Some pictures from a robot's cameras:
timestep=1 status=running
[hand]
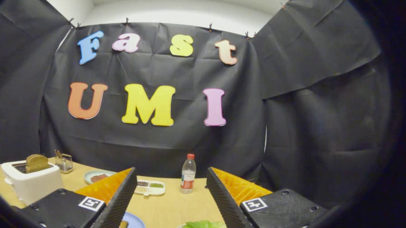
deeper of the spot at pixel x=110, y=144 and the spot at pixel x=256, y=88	spot at pixel x=256, y=88
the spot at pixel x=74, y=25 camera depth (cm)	70.3
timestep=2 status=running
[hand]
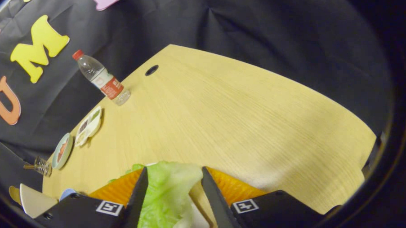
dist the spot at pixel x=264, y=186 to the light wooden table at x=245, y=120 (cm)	10.6
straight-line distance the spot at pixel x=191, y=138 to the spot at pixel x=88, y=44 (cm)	73.3
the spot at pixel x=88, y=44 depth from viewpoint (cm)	46.0
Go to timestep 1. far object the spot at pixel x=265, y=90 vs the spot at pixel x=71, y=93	spot at pixel x=265, y=90
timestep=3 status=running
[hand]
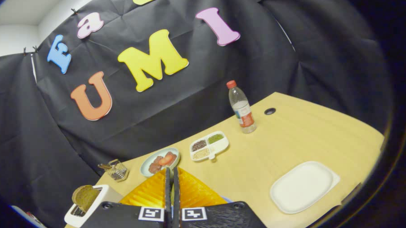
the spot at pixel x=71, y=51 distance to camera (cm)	60.3
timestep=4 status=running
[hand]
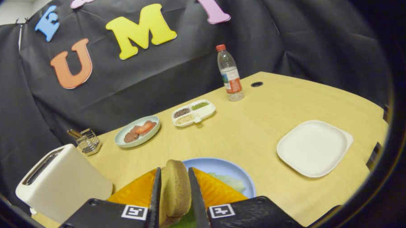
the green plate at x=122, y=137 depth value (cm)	52.0
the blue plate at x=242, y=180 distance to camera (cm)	21.0
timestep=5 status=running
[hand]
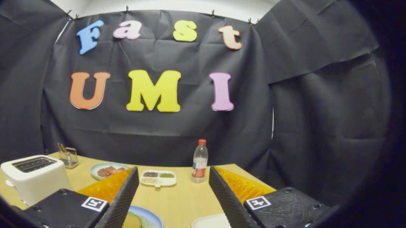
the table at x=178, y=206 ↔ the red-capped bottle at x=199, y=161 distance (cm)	24.8
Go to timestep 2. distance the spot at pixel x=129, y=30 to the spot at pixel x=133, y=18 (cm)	8.1
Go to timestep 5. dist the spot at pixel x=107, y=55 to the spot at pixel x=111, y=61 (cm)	7.6
